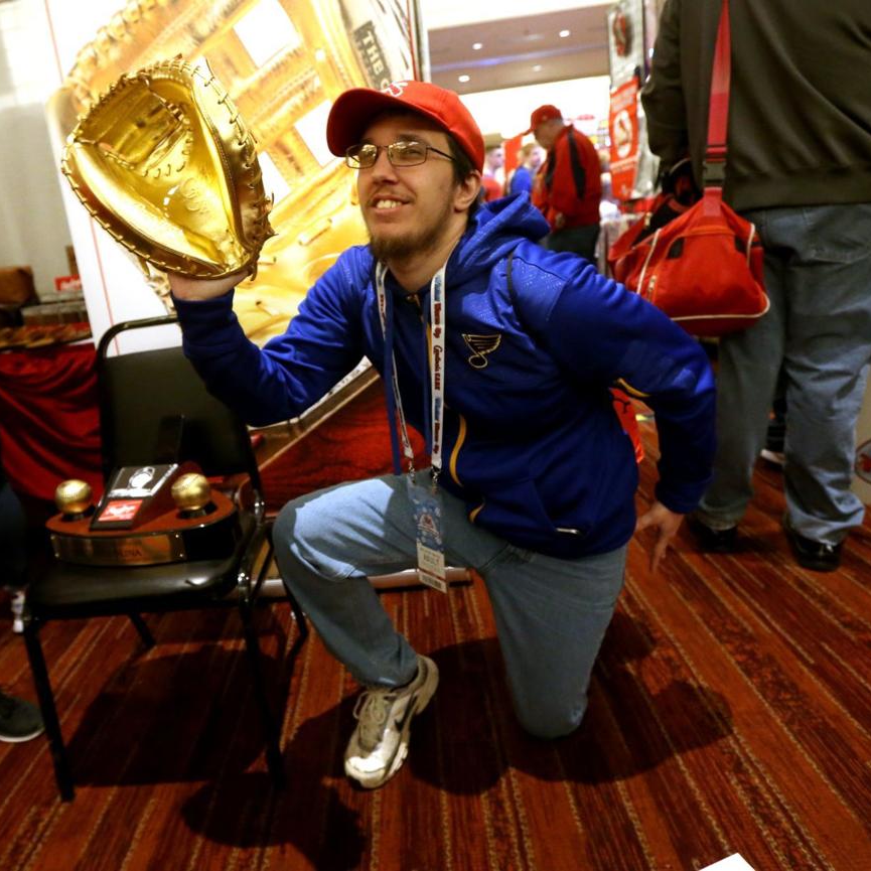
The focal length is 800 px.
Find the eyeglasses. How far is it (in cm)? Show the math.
Location: (394, 151)
Edge pixels: (343, 157), (454, 157)
Apparent span = 454 - 343 = 111 px
Real span ≈ 15.3 cm
Depth = focal length · real span / apparent span = 800 · 15.3 / 111 = 110.3 cm
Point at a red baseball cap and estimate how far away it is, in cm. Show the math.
Location: (407, 101)
Edge pixels: (330, 110), (475, 122)
Apparent span = √((475 - 330)² + (122 - 110)²) = 145 px
Real span ≈ 20.4 cm
Depth = focal length · real span / apparent span = 800 · 20.4 / 145 = 112.6 cm
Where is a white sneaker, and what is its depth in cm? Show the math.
Location: (388, 726)
Edge pixels: (354, 780), (428, 659)
Apparent span = √((428 - 354)² + (780 - 659)²) = 142 px
Real span ≈ 24.6 cm
Depth = focal length · real span / apparent span = 800 · 24.6 / 142 = 138.6 cm
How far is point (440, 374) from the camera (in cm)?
120.3
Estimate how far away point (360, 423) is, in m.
2.054
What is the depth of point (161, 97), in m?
1.012
